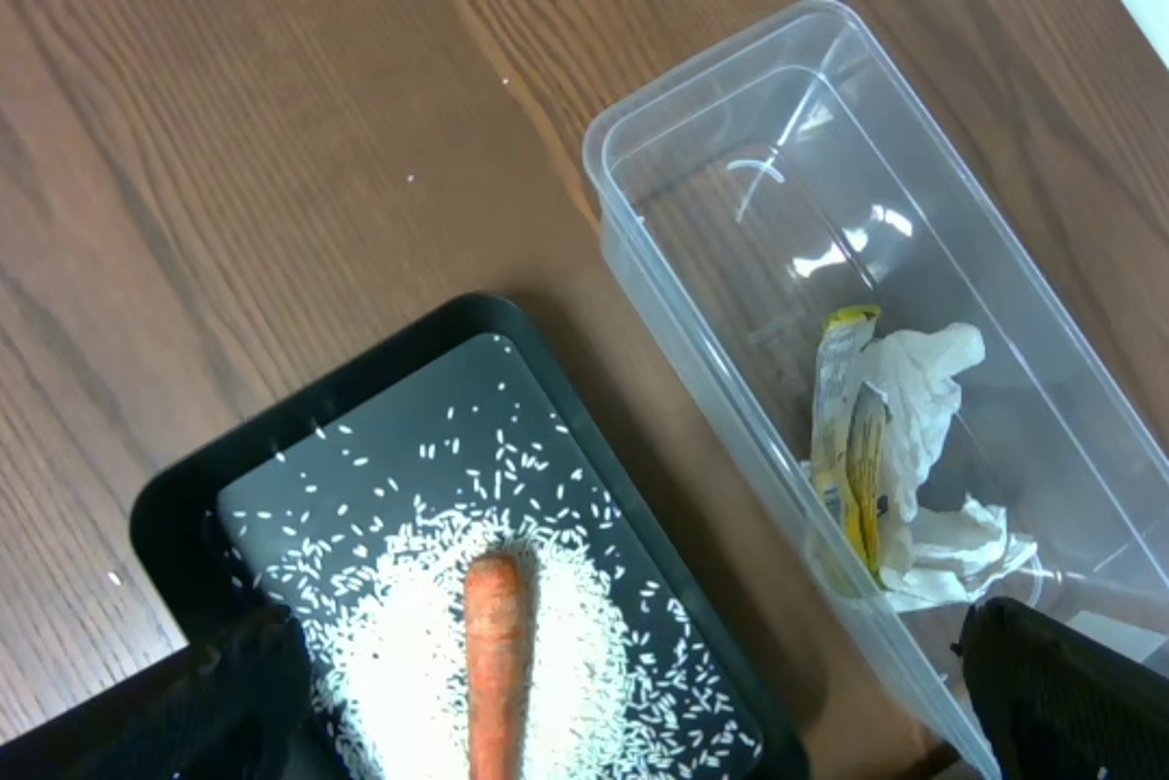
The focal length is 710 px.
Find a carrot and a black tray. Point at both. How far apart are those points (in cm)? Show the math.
Carrot: at (494, 672), depth ≈ 31.3 cm
Black tray: at (217, 510), depth ≈ 32.5 cm
Offset across the image ≈ 14.9 cm
Depth offset = 32.5 − 31.3 = 1.2 cm
Distance = √(offset across the image² + depth offset²) = √(14.9² + 1.2²) = 14.9 cm
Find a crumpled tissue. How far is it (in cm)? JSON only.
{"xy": [918, 434], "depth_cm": 31.5}
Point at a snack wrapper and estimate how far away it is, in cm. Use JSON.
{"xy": [854, 469], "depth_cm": 29.8}
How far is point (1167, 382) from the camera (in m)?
0.39
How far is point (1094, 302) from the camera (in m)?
0.40
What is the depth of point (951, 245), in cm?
31.0
